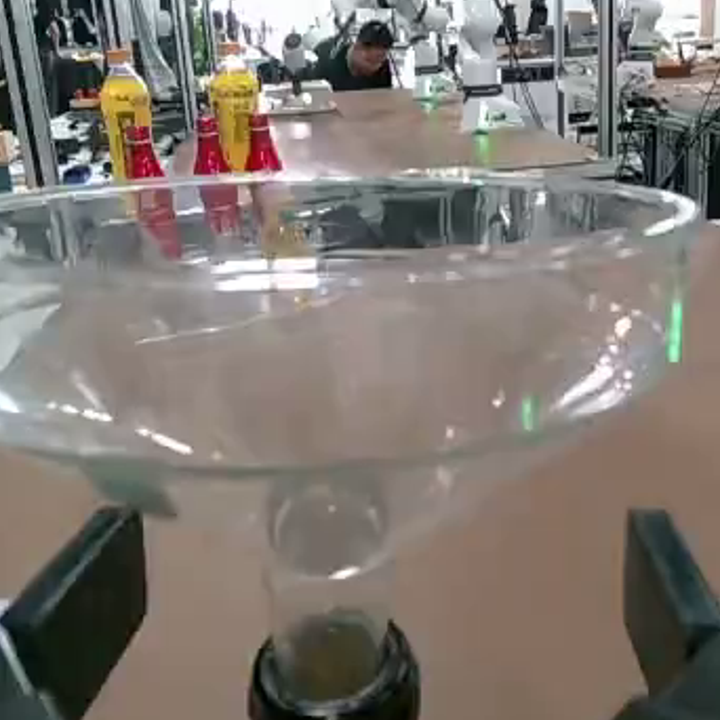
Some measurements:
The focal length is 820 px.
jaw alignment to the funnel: 1 cm to the left, 4 cm up
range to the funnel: 10 cm
